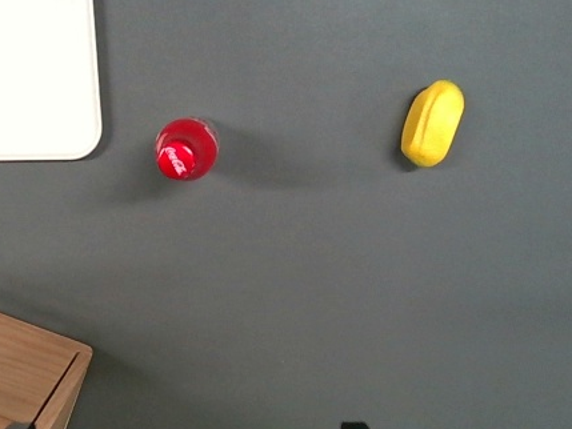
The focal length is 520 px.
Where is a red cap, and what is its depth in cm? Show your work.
Location: (175, 156)
Edge pixels: (156, 159), (195, 159)
Apparent span = 195 - 156 = 39 px
Real span: about 2.7 cm
Depth = focal length * real span / apparent span = 520 * 2.7 / 39 = 36.0 cm
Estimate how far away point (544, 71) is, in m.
0.508
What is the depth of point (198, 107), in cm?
52.0
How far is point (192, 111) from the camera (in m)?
0.521
